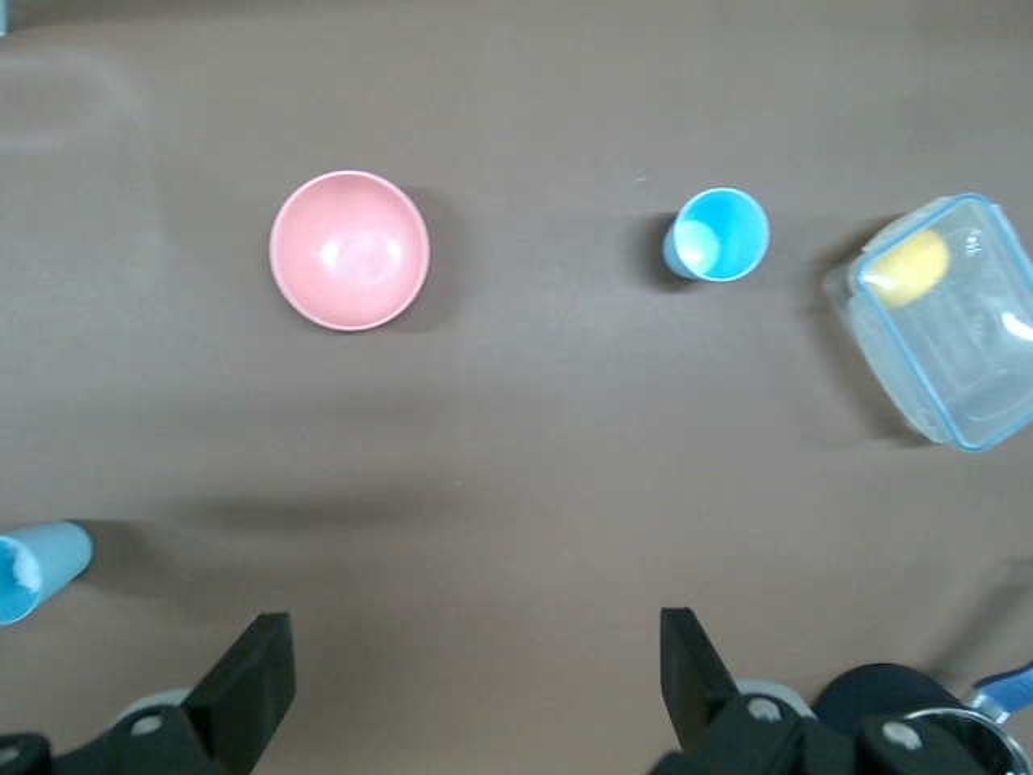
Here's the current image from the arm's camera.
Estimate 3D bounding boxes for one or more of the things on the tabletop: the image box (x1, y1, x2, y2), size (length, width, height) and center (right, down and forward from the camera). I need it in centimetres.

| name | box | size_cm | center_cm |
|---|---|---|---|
| pink bowl | [270, 171, 429, 331] | [13.4, 13.3, 4.5] | [-14.6, -12.1, 56.7] |
| blue plastic cup | [663, 187, 770, 283] | [8.6, 7.5, 7.3] | [16.8, -13.4, 55.5] |

